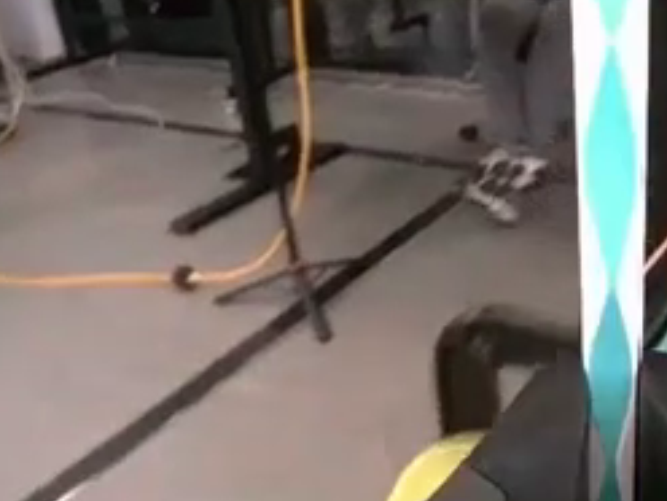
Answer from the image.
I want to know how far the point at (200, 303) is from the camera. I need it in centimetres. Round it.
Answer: 232 centimetres
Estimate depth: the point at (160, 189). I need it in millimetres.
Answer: 3087 millimetres
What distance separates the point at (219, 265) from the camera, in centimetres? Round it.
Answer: 249 centimetres
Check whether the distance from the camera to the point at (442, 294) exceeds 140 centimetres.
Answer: yes
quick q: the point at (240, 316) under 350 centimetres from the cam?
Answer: yes
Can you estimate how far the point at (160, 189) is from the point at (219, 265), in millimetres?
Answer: 691 millimetres
